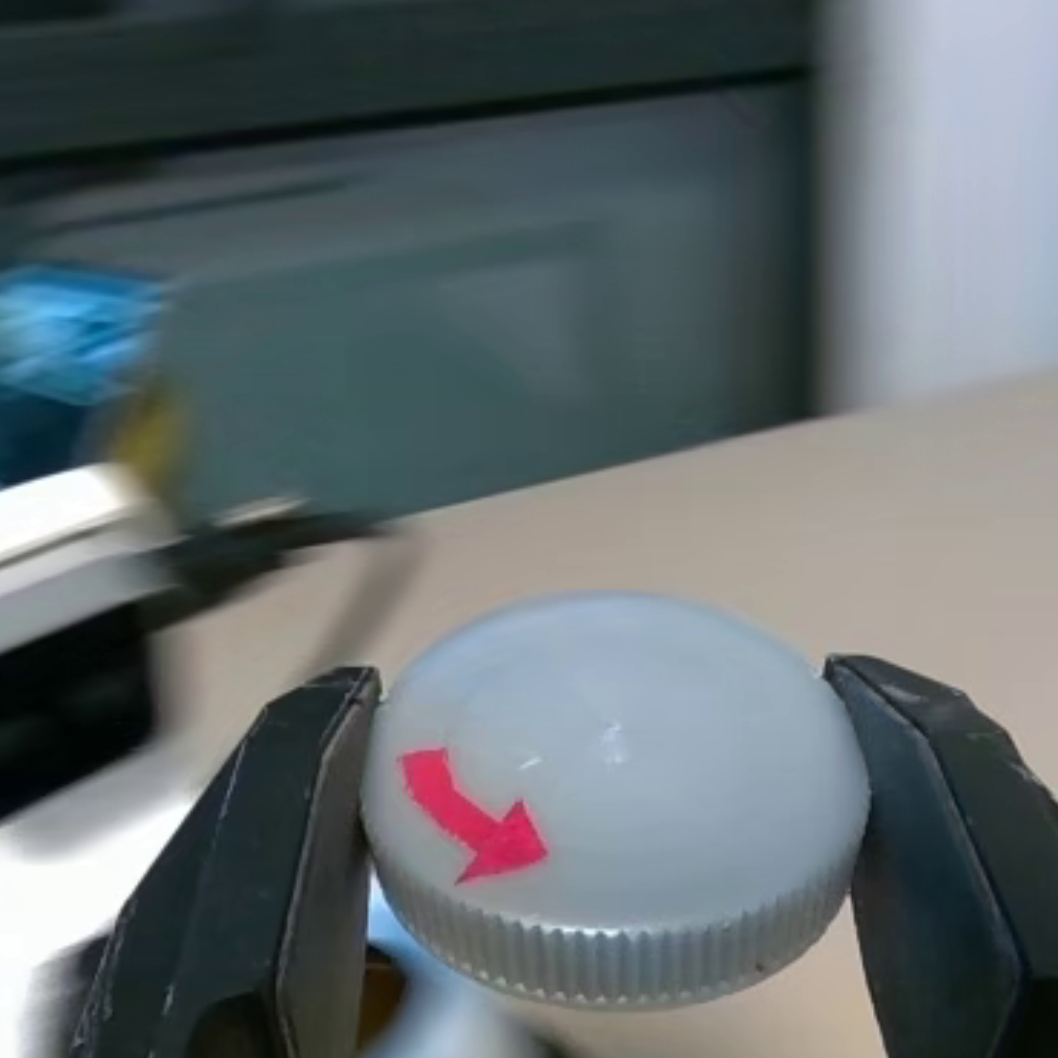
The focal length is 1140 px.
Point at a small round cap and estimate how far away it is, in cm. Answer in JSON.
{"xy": [616, 780], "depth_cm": 11.3}
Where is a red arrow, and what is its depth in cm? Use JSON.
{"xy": [507, 843], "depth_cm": 10.8}
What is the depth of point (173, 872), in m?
0.092
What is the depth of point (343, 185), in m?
1.354
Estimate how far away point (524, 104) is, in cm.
141.9
